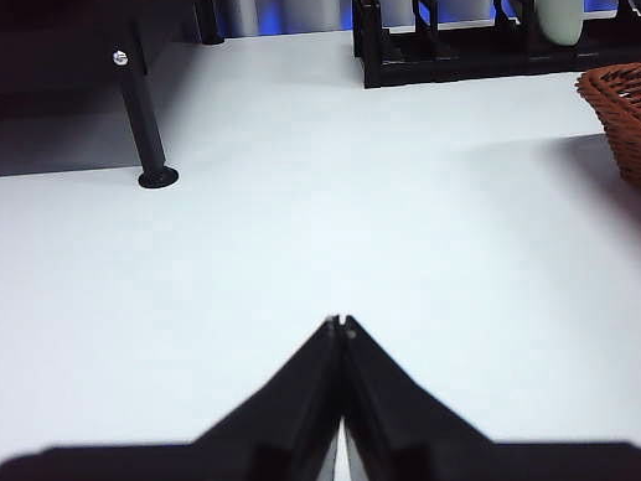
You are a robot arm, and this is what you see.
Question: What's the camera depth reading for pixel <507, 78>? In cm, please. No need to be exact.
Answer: 55 cm

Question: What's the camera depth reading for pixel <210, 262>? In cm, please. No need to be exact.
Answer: 34 cm

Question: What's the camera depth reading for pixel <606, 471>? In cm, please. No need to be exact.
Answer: 5 cm

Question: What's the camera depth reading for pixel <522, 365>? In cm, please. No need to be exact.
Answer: 26 cm

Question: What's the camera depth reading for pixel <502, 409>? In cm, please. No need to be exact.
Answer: 24 cm

